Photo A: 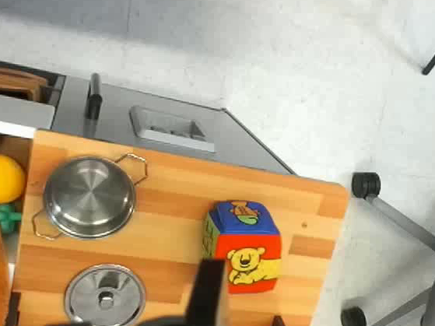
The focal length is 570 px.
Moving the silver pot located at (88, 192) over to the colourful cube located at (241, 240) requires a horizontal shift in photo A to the right.
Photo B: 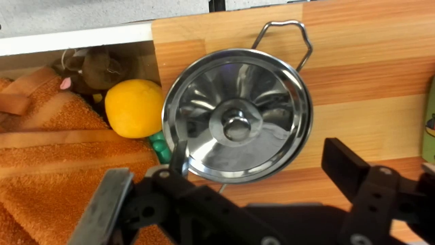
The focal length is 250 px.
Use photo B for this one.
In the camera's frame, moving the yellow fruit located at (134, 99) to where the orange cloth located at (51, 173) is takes 0.067 m left, 0.067 m down and 0.018 m back.
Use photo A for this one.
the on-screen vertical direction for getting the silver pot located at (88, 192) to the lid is down
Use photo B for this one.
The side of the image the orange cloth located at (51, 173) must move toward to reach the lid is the right.
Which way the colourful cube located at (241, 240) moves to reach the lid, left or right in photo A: left.
